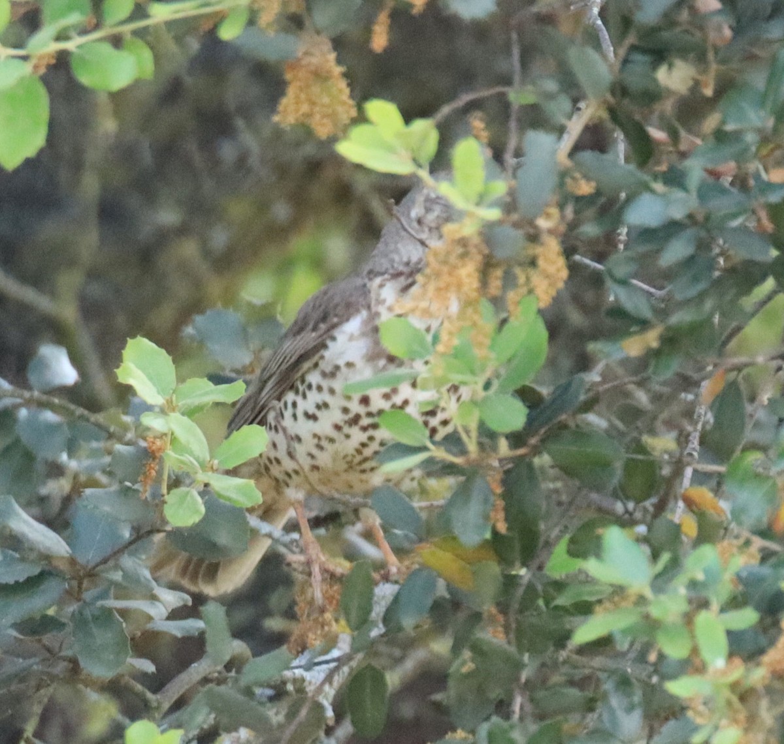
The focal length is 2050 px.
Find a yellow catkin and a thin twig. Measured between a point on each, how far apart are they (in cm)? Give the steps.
Yellow catkin: at (452, 290), depth: about 96.1 cm
Thin twig: at (513, 108), depth: about 101.4 cm
Offset across the image: about 9.7 cm
Depth offset = 101.4 - 96.1 = 5.3 cm
Distance = sqrt(offset across the image^2 + depth offset^2) = sqrt(9.7^2 + 5.3^2) = 11.1 cm
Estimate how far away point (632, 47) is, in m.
0.999
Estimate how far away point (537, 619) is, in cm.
106.3
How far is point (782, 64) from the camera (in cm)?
95.3
